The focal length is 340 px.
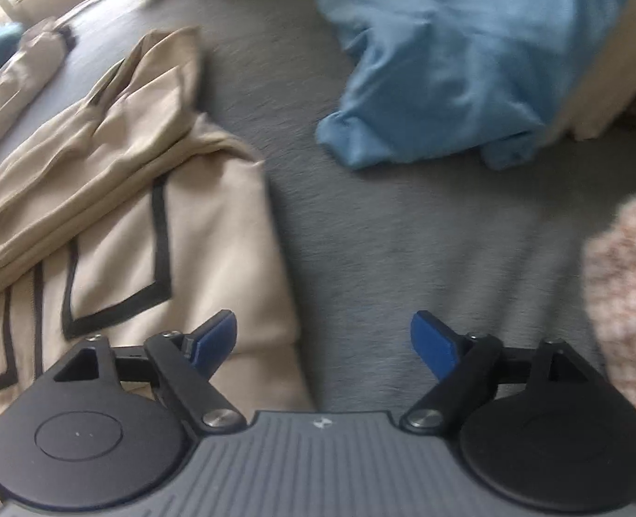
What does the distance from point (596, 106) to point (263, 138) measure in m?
0.256

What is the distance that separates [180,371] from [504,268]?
0.178 m

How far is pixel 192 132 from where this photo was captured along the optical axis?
0.236 meters

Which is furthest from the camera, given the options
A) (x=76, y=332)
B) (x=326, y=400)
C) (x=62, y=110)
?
(x=62, y=110)

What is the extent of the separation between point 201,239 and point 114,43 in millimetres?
450

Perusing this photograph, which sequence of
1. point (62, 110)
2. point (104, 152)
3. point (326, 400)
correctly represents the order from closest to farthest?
1. point (326, 400)
2. point (104, 152)
3. point (62, 110)

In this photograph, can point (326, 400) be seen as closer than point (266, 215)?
Yes

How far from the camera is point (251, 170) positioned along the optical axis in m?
0.218

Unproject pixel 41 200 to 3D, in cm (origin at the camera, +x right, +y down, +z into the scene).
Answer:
(-29.6, -5.7, 27.4)

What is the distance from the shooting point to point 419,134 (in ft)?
0.683

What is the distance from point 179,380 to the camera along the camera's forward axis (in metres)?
0.069

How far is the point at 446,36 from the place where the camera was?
178 mm

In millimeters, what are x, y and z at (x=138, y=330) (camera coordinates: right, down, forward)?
(-115, 48, 196)

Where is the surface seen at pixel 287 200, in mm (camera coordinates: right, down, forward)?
(-20, -38, 220)

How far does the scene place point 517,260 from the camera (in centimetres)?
17.9

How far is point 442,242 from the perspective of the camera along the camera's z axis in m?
0.192

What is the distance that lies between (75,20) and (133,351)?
3.227ft

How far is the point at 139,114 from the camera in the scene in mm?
261

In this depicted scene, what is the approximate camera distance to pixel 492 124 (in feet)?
0.614

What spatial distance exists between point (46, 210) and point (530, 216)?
0.416 m

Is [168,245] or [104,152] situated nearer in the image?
[168,245]

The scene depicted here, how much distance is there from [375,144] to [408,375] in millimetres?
146

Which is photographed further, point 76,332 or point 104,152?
point 104,152
